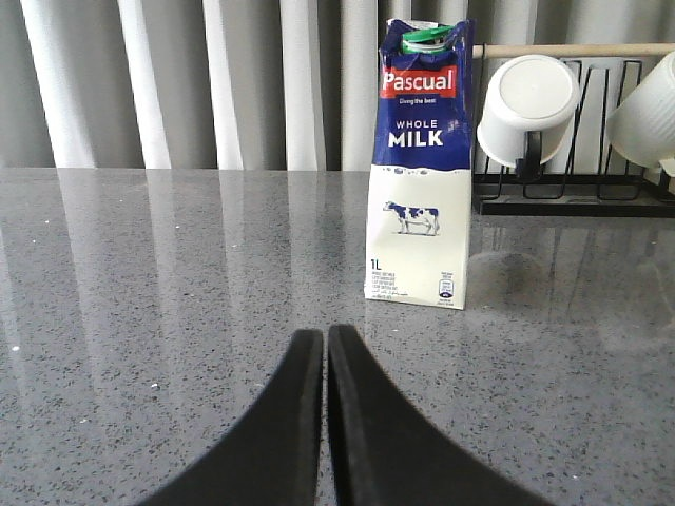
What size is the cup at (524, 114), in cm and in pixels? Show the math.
Real size ≈ 11.7 cm
Endpoints: (505, 164), (548, 57)
Apparent size = √((548 - 505)² + (164 - 57)²) = 115 px
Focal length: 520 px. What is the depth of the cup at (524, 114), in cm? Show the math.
Depth = focal length × real size / apparent size = 520 × 11.7 / 115 = 52.9 cm
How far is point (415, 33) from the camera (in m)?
0.343
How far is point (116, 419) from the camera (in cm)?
28.4
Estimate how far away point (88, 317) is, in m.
0.385
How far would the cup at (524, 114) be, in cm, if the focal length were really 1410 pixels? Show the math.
Depth = focal length × real size / apparent size = 1410 × 11.7 / 115 = 143.5 cm
